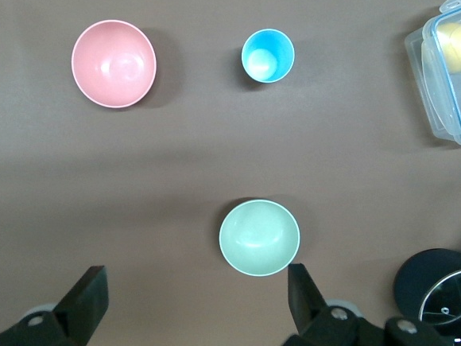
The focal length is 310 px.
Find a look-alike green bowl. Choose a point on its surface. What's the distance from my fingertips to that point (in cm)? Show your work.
Where the fingertips would meet: pixel (198, 268), depth ≈ 16.4 cm
Look-alike green bowl: pixel (259, 237), depth ≈ 56.5 cm
Forward = object depth - fingertip depth = 56.5 - 16.4 = 40.1 cm
Right of the fingertips ≈ 8.5 cm
Down from the fingertips ≈ 8.9 cm
Total distance = √(forward² + right² + down²) = √(40.1² + 8.5² + 8.9²) = 41.9 cm
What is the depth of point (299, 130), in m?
0.541
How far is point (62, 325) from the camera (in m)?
0.109
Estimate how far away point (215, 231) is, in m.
0.571
